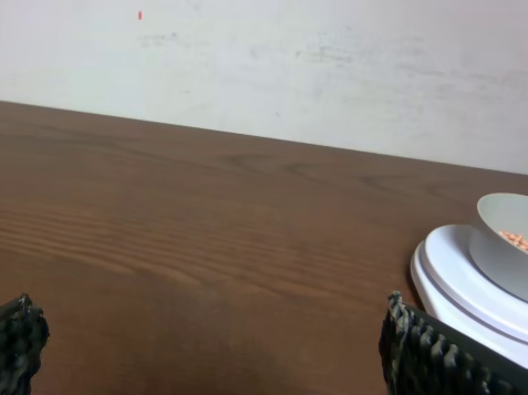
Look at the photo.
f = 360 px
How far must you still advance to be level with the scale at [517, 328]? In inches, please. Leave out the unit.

5.2

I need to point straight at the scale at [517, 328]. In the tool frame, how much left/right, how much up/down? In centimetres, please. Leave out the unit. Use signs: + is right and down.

23.3, 14.0

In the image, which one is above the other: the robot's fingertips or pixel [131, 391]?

the robot's fingertips

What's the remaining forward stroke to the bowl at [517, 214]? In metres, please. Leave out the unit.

0.231

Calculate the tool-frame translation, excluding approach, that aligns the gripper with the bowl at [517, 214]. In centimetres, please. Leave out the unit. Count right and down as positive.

29.2, 9.5

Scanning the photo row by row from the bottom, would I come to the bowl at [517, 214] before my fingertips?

no

